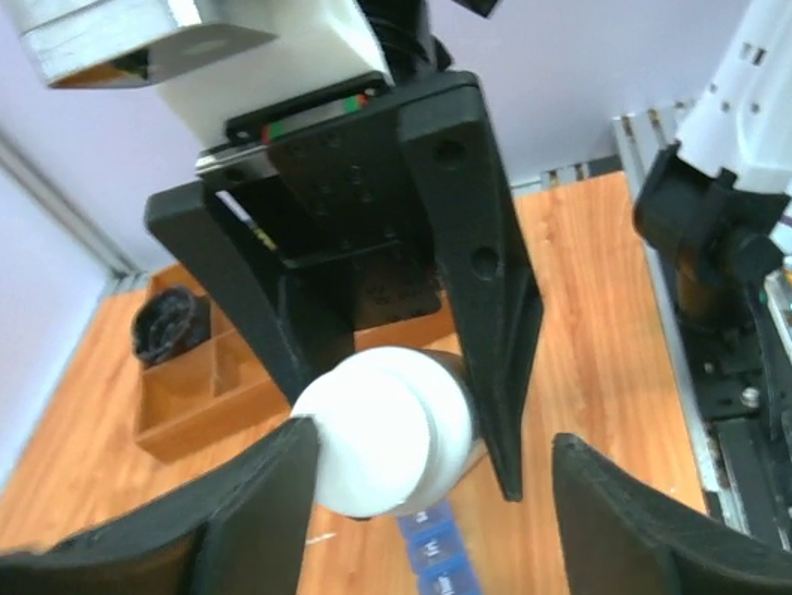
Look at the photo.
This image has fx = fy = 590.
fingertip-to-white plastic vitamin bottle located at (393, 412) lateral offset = 11 millimeters left.
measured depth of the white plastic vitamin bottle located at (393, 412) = 148 millimeters.
